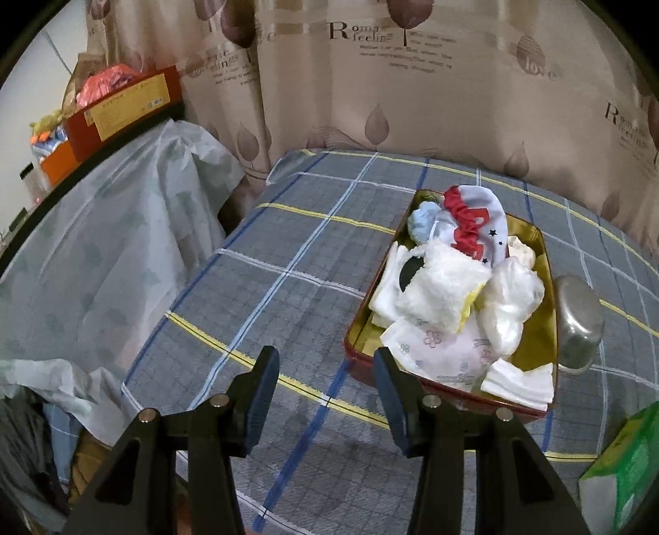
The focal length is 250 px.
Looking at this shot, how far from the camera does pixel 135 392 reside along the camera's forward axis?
0.197 metres

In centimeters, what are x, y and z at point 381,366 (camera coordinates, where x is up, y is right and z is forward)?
(-3.7, 2.5, 10.5)

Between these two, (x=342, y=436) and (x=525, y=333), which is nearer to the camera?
(x=342, y=436)

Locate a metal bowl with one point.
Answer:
[579,325]

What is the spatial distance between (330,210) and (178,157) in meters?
0.522

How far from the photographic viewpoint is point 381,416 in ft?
0.582

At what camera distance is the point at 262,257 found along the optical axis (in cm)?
30.4

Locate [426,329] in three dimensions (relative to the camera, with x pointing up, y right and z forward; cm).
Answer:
(-3.7, 8.1, 19.0)

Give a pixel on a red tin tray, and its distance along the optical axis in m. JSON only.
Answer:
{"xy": [540, 264], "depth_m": 0.213}

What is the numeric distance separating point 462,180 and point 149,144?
734mm

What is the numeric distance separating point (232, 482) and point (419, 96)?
528 millimetres

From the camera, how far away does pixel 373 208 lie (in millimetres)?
347

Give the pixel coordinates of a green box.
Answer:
[626, 465]

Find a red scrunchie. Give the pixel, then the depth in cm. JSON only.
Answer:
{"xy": [466, 226], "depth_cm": 22.4}

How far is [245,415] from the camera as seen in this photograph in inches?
2.74

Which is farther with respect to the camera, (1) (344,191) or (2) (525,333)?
(1) (344,191)

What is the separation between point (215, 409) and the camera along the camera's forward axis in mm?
69

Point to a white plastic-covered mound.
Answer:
[103, 263]

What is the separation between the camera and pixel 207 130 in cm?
58.2

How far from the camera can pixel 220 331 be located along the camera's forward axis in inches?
9.43

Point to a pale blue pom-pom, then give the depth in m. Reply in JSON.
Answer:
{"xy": [424, 220], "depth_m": 0.268}

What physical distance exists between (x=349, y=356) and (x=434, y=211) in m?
0.205
